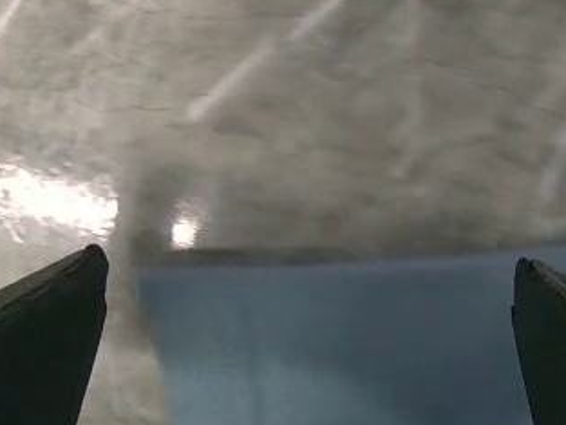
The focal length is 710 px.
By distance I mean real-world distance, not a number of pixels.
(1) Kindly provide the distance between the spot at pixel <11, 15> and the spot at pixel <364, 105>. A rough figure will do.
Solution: 8 cm
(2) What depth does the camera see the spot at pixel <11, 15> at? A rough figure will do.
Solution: 16 cm
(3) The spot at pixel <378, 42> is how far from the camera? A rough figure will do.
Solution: 15 cm
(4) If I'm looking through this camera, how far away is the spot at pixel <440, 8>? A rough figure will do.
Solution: 15 cm
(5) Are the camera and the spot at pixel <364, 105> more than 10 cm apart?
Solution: yes
